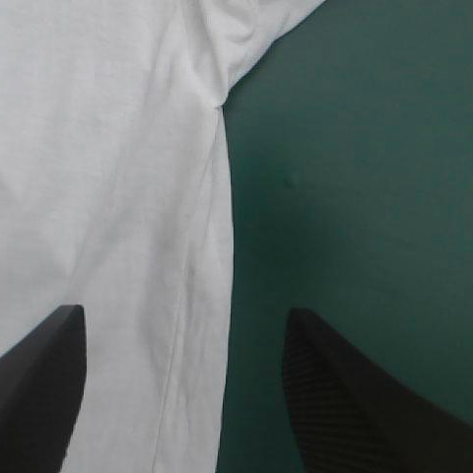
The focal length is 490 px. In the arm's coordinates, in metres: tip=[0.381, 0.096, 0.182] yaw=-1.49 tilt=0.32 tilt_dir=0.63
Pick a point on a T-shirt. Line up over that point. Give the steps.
T-shirt: pixel (47, 163)
Spot straight below the gripper: (219, 267)
Error right in the picture ≈ -0.079 m
Error up in the picture ≈ 0.044 m
Picture right, in the arm's axes = (cos(yaw), sin(yaw)) = (cos(-1.49), sin(-1.49)) = (0.081, -0.997)
Picture up, in the arm's axes = (-sin(yaw), cos(yaw)) = (0.997, 0.081)
Move = error right · picture right + error up · picture up = -0.079 · (0.081, -0.997) + 0.044 · (0.997, 0.081) = (0.037, 0.082) m
Target = tip + move = (0.381, 0.096) + (0.037, 0.082) = (0.418, 0.178) m
Distance to move = √(0.037² + 0.082²) = 0.090 m
Lined up before the move (within 0.02 m)? 0.090 ≥ 0.02, so no
